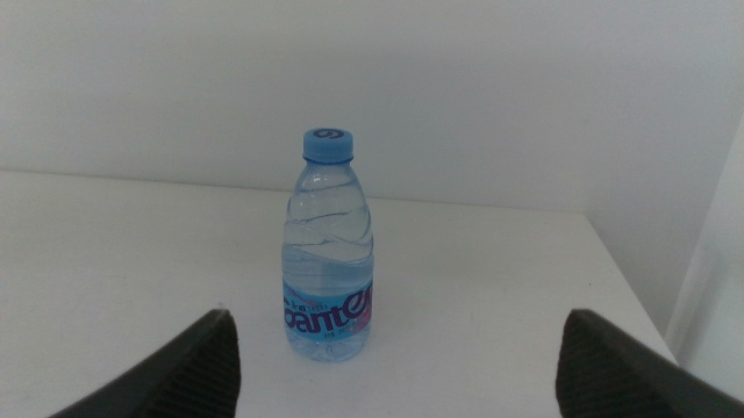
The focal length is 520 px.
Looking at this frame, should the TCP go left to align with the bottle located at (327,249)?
yes
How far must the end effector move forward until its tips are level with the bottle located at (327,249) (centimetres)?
20.7 cm
